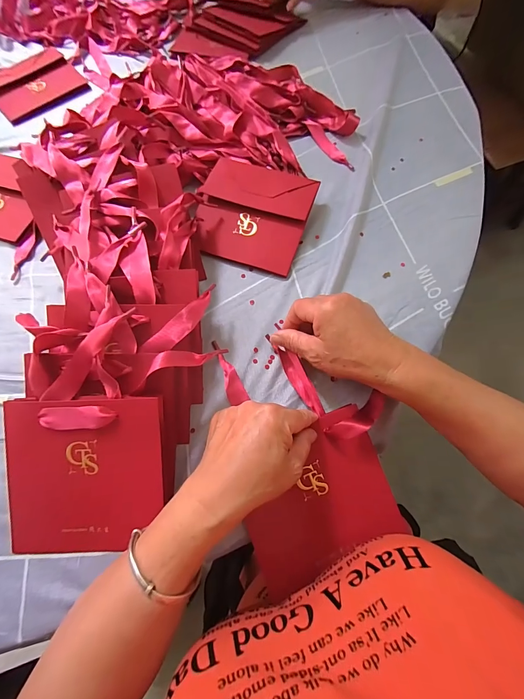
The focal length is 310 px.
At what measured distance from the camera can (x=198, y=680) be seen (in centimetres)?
19.9

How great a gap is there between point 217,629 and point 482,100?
1645mm

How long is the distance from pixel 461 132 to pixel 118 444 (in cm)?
62.6

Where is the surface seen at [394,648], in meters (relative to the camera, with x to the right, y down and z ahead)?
(0.081, 0.182, 0.190)

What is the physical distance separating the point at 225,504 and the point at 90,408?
0.142 meters

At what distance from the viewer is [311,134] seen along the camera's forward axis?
0.468 m

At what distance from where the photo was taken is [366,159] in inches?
17.44

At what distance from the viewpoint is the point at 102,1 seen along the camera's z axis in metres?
0.620

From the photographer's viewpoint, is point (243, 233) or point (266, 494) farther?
point (243, 233)

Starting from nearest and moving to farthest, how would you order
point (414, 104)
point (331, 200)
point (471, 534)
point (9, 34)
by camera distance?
point (331, 200)
point (414, 104)
point (9, 34)
point (471, 534)

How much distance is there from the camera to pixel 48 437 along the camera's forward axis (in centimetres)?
27.0

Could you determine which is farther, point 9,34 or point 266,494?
point 9,34

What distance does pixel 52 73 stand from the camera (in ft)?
1.794

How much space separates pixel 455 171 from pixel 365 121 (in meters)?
0.155

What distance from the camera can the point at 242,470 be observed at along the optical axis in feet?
0.738

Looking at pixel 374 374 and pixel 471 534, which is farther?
pixel 471 534

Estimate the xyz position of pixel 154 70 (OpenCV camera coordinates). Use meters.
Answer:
(-0.153, -0.396, 0.442)

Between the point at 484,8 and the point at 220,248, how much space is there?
141.1cm

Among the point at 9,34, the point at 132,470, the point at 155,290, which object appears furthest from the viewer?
the point at 9,34

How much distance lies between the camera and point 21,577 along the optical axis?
27.6 cm

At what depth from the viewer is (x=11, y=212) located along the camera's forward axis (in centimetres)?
42.5

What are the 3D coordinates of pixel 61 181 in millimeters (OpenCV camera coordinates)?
(-235, -197, 366)
